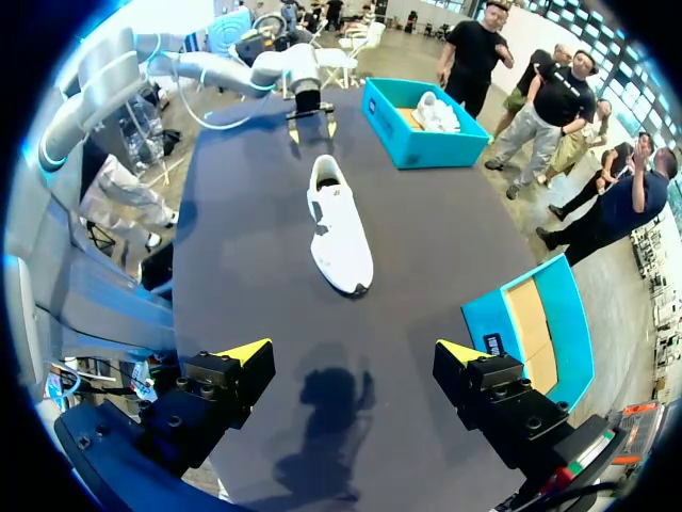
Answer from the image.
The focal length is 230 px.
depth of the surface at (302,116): 524 millimetres
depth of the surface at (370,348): 411 millimetres
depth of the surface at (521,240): 560 millimetres
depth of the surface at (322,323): 421 millimetres
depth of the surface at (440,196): 577 millimetres
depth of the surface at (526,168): 1480 millimetres
